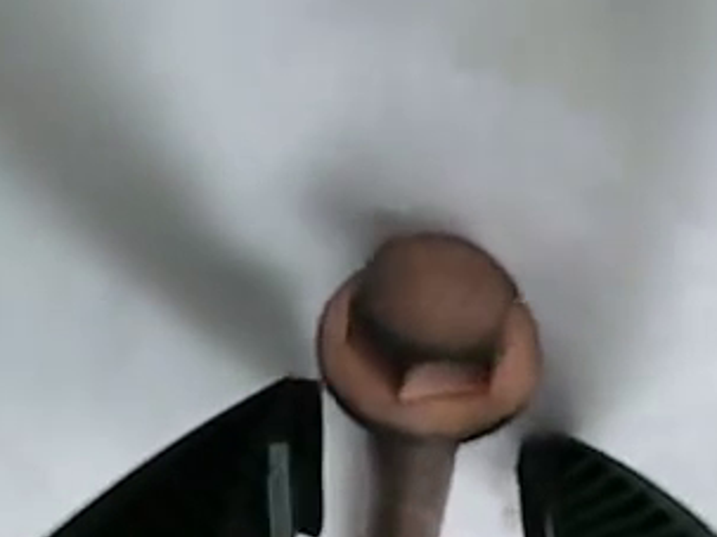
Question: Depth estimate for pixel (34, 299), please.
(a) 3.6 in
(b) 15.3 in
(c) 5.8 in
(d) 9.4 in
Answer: c

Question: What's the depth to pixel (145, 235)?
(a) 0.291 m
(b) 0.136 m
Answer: b

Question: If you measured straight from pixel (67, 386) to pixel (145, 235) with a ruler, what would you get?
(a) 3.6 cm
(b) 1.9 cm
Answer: a

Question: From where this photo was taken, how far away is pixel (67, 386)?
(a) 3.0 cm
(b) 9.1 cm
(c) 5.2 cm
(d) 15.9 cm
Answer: d

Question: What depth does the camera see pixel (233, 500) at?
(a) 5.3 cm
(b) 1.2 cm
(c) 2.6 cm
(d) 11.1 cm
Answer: d

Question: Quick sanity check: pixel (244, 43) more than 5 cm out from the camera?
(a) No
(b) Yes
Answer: b

